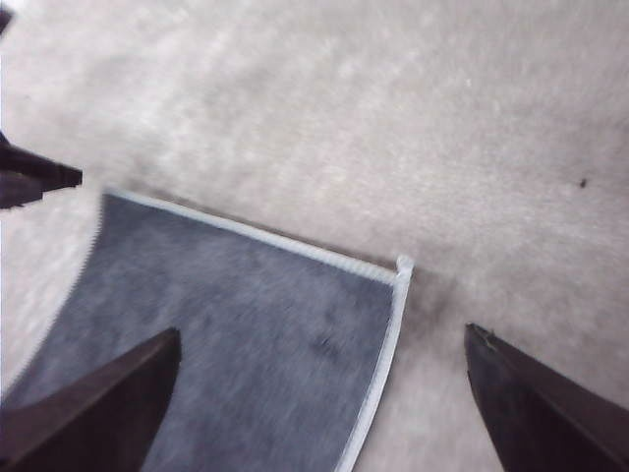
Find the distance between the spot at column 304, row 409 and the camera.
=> around 0.21 meters
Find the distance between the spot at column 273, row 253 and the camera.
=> around 0.25 meters
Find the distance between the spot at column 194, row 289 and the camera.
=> around 0.27 meters
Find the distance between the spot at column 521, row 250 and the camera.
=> around 0.19 meters
